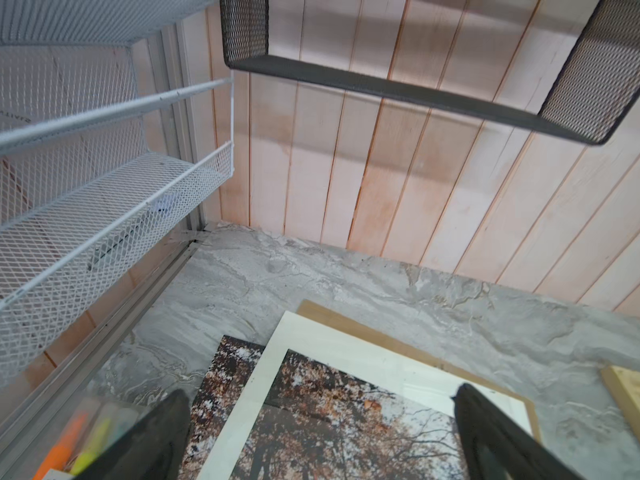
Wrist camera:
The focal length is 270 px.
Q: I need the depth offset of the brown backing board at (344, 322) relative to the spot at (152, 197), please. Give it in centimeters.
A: 16.4 centimeters.
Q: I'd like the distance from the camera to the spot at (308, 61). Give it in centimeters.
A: 36.1 centimeters.
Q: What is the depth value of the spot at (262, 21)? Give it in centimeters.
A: 32.3 centimeters.
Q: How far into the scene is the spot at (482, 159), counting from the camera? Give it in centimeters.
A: 39.2 centimeters.
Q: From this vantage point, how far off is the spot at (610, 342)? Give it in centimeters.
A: 41.3 centimeters.
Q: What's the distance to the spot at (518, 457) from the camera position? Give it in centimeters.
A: 6.3 centimeters.
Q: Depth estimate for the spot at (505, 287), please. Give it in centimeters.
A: 47.8 centimeters.
